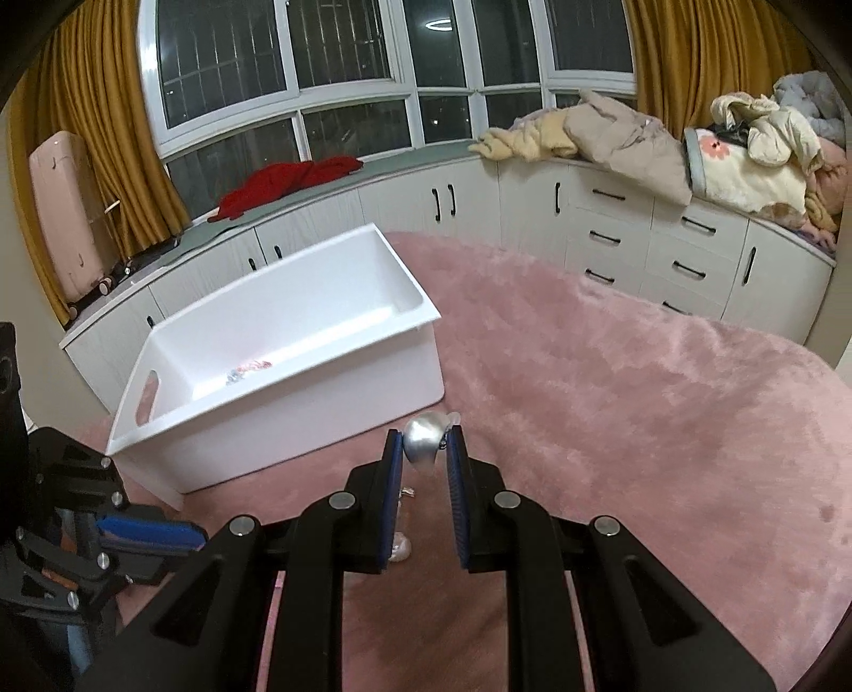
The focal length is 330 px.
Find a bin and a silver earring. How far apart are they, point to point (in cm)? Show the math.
Bin: pixel (298, 384), depth: about 20.1 cm
Silver earring: pixel (424, 437), depth: about 11.7 cm
Offset in the image plane: about 8.3 cm
Depth offset = 20.1 - 11.7 = 8.4 cm
Total distance = sqrt(offset in the image plane^2 + depth offset^2) = sqrt(8.3^2 + 8.4^2) = 11.8 cm
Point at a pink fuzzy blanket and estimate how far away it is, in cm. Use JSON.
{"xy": [613, 373], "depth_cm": 23.6}
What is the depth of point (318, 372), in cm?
20.1
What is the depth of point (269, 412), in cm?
20.9
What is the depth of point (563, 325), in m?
0.284
